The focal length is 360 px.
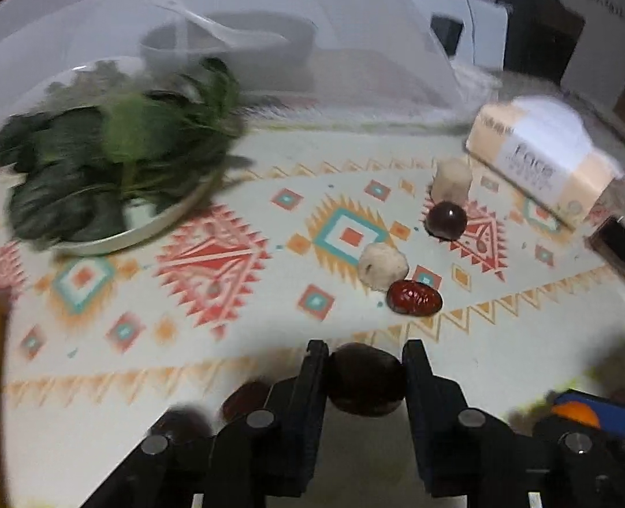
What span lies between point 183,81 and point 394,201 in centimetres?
18.8

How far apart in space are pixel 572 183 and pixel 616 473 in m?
0.271

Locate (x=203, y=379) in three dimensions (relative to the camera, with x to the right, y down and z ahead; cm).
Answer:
(-5.7, 6.2, 16.6)

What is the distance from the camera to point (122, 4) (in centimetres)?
28.6

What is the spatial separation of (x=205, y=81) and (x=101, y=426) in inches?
9.41

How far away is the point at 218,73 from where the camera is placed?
0.246 m

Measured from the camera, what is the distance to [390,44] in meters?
0.299

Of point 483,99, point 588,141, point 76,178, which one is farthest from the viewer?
point 483,99

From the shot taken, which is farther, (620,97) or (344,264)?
(620,97)

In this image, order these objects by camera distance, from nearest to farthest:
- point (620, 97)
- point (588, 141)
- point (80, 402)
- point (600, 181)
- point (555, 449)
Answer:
point (555, 449) < point (80, 402) < point (600, 181) < point (588, 141) < point (620, 97)

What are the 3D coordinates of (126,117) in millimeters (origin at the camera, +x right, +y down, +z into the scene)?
(-125, -88, 199)

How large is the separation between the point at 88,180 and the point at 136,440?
0.503 feet

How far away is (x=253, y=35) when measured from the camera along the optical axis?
330mm

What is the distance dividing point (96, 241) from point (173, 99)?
10.9cm

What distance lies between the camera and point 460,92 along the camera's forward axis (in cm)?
31.1

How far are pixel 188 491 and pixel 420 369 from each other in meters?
0.073

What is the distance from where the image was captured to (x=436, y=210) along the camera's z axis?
230mm

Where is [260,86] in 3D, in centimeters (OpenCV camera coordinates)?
(-5.1, -14.8, 29.2)

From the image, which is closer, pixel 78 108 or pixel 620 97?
pixel 78 108

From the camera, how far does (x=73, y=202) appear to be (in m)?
0.183

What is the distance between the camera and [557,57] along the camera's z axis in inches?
42.07

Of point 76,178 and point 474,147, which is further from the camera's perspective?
point 474,147

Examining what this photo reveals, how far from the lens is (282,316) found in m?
0.193
